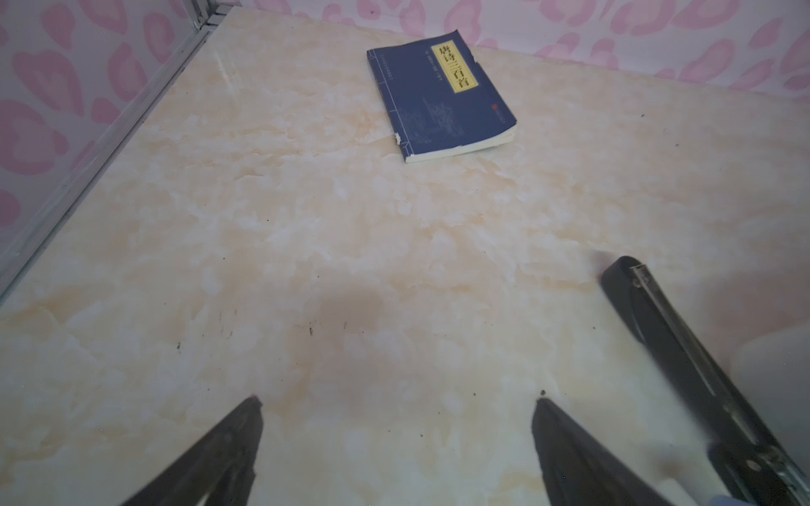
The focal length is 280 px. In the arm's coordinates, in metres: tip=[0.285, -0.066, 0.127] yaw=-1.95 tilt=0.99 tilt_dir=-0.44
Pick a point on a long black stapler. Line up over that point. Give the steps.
Long black stapler: at (684, 359)
Spot straight below the gripper: (375, 421)
Gap right in the image ≈ 0.225 m
Gap up in the image ≈ 0.035 m
Image right, in the arm's axes = (cos(yaw), sin(yaw)) = (cos(-1.95), sin(-1.95)) = (-0.370, -0.929)
Image up, in the arm's axes = (-sin(yaw), cos(yaw)) = (0.929, -0.370)
Move = gap right * image right + gap up * image up = 0.225 * (-0.370, -0.929) + 0.035 * (0.929, -0.370) = (-0.051, -0.222) m
New position = tip + move = (0.285, -0.066) + (-0.051, -0.222) = (0.234, -0.288) m
Length of the move = sqrt((-0.051)^2 + (-0.222)^2) = 0.228 m
Lined up already (within 0.02 m)? 0.228 >= 0.02, so no
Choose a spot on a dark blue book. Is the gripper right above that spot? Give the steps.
Dark blue book: at (443, 97)
Spot straight below the gripper: (375, 421)
Gap right in the image ≈ 0.073 m
Gap up in the image ≈ 0.319 m
Image right, in the arm's axes = (cos(yaw), sin(yaw)) = (cos(-1.95), sin(-1.95)) = (-0.370, -0.929)
Image up, in the arm's axes = (-sin(yaw), cos(yaw)) = (0.929, -0.370)
Move = gap right * image right + gap up * image up = 0.073 * (-0.370, -0.929) + 0.319 * (0.929, -0.370) = (0.269, -0.186) m
New position = tip + move = (0.285, -0.066) + (0.269, -0.186) = (0.554, -0.252) m
Length of the move = sqrt(0.269^2 + (-0.186)^2) = 0.327 m
Lined up (within 0.02 m)? 0.327 >= 0.02, so no
